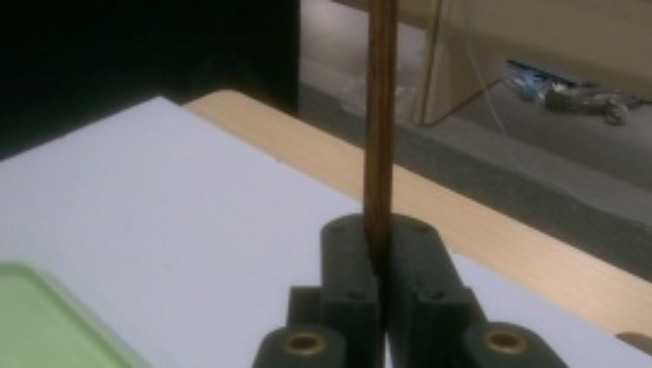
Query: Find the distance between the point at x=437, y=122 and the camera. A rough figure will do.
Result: roughly 2.1 m
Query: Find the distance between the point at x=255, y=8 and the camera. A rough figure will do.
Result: roughly 1.5 m
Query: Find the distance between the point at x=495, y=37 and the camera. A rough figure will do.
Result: roughly 1.7 m
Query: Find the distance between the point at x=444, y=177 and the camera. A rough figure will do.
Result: roughly 1.8 m
